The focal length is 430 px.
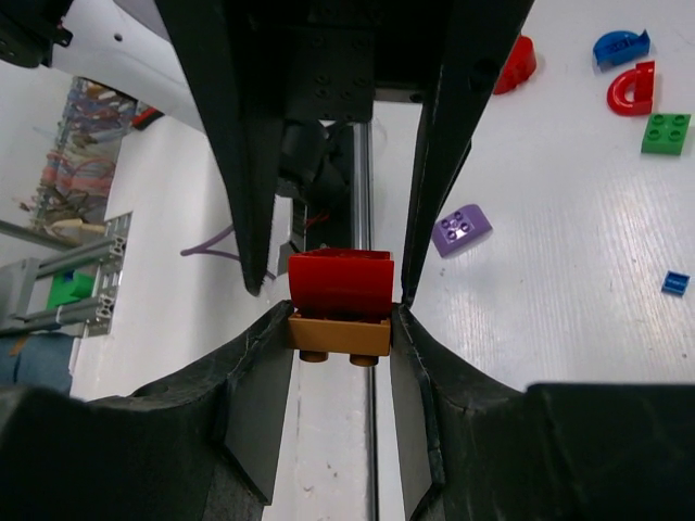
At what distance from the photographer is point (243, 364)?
9.0cm

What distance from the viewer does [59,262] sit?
0.87m

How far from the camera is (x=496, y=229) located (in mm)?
456

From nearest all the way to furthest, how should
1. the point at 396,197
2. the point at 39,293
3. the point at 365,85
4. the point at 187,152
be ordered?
the point at 365,85
the point at 396,197
the point at 187,152
the point at 39,293

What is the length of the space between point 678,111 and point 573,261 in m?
0.17

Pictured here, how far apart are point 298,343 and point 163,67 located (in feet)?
1.16

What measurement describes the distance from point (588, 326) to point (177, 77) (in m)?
0.44

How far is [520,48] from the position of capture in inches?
18.64

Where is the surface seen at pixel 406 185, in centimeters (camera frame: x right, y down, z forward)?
(6.3, -9.1, 53.2)

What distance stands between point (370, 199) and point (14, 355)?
797 millimetres

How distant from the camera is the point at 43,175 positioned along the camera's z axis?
1.87m

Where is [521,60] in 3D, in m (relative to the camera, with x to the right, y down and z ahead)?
(0.185, -0.221, 0.471)

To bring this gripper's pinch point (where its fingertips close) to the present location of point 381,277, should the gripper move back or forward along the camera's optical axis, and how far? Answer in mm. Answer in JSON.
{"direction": "back", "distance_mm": 22}

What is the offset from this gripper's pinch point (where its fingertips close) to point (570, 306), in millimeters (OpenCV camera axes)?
(206, 27, 247)

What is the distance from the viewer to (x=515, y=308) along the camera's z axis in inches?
16.54

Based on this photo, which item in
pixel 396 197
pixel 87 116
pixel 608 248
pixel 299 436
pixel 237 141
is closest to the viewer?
pixel 237 141

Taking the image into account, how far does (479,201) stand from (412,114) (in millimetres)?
166

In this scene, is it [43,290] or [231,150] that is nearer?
[231,150]

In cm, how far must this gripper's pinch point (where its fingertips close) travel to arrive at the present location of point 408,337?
4.6

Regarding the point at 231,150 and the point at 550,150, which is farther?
the point at 550,150

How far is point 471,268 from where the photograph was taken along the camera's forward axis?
0.46m

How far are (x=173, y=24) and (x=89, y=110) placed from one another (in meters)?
2.39

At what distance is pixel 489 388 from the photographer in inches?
2.99

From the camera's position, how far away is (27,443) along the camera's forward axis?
3.4 cm

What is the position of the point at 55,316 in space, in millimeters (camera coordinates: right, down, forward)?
(-575, 112, 809)

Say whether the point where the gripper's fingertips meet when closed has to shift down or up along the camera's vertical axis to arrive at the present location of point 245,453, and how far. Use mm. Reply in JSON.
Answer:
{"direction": "down", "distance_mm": 21}
